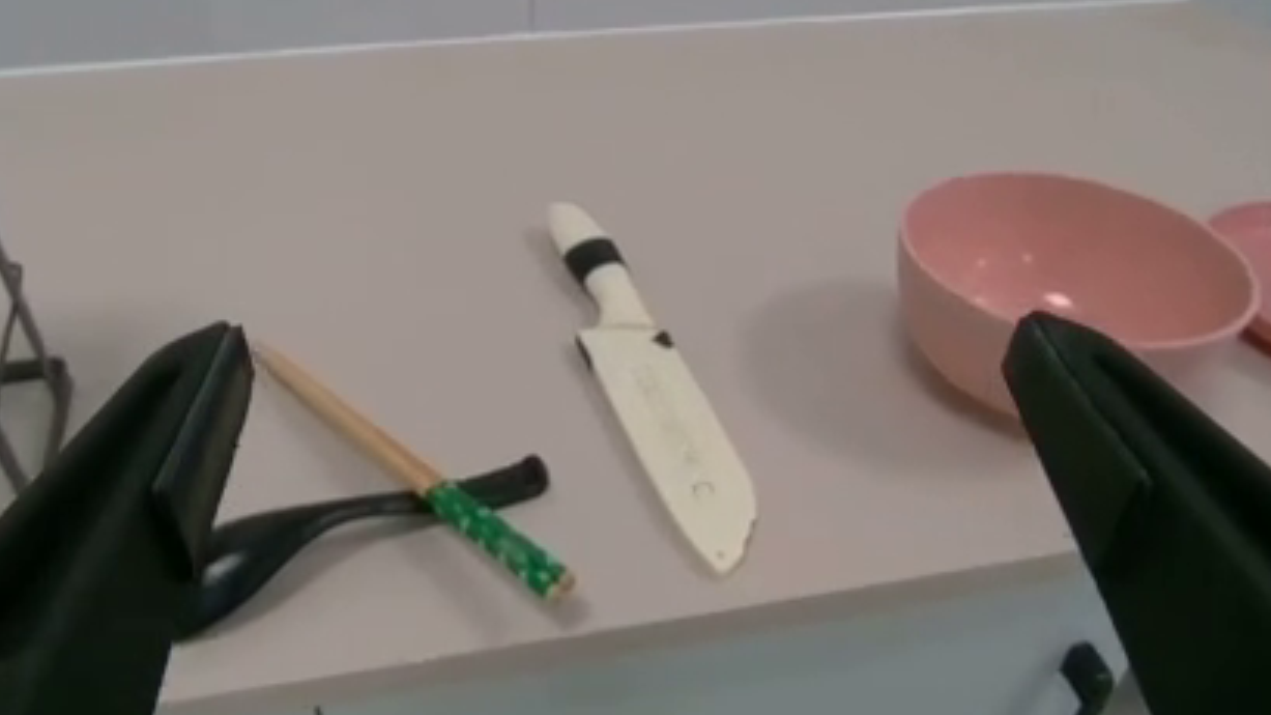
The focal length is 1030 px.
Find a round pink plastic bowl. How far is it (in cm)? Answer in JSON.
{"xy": [1023, 244], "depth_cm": 50.8}
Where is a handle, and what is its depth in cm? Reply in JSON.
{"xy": [1086, 676], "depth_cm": 48.2}
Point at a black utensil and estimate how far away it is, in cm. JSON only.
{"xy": [250, 545], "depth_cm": 37.3}
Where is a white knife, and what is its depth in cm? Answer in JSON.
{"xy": [685, 452], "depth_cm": 43.6}
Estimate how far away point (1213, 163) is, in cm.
68.2
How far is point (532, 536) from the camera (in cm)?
41.0
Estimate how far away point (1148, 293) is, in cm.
48.2
